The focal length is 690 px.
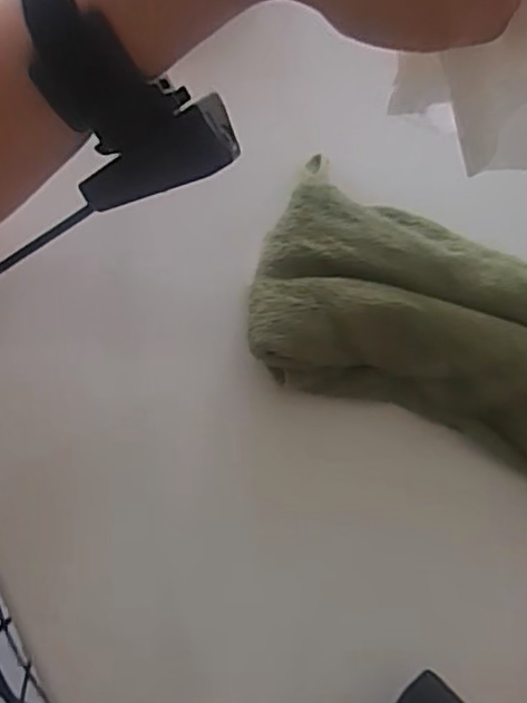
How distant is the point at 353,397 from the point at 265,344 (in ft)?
0.214

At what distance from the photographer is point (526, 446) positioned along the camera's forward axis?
0.340m

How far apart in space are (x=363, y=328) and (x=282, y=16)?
0.608ft

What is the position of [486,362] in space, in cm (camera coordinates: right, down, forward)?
(10.1, 0.6, 33.7)

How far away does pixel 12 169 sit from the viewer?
1.007 ft

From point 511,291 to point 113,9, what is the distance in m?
0.221

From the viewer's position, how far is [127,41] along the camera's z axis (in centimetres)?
27.8

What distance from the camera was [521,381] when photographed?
0.335 m

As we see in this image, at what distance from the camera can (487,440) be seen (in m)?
0.351

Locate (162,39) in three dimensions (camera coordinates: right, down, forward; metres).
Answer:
(-0.042, -0.121, 0.277)

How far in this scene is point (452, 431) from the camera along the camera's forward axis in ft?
1.175

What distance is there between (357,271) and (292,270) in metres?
0.031

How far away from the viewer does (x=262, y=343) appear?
0.324 m

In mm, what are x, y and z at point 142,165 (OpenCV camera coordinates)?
(-57, -83, 312)

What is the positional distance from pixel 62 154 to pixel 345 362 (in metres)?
0.164

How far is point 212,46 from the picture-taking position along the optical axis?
1.336 ft

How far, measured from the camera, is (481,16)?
0.286 meters
